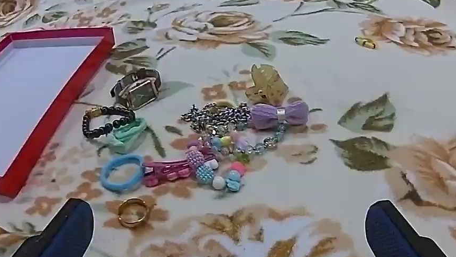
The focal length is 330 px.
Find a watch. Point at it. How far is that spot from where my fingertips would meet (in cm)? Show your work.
Where the fingertips would meet: at (230, 195), depth ≈ 12.9 cm
Watch: at (137, 88), depth ≈ 35.2 cm
Ahead = object depth - fingertip depth = 35.2 - 12.9 = 22.3 cm
Right of the fingertips ≈ -10.1 cm
Down from the fingertips ≈ -5.6 cm
Straight-line distance = √(ahead² + right² + down²) = √(22.3² + (-10.1)² + (-5.6)²) = 25.1 cm
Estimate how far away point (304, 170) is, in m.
0.239
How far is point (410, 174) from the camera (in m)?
0.216
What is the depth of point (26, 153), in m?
0.263
